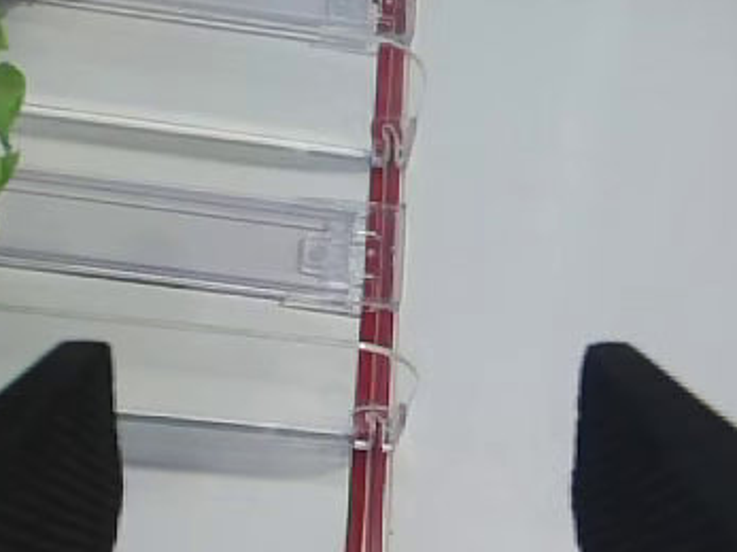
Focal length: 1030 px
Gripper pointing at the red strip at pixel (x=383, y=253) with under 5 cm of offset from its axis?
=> no
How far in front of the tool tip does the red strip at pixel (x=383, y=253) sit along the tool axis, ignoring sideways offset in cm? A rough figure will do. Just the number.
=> 20
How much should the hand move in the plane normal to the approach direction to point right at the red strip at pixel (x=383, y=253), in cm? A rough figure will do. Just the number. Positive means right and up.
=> [1, -8]
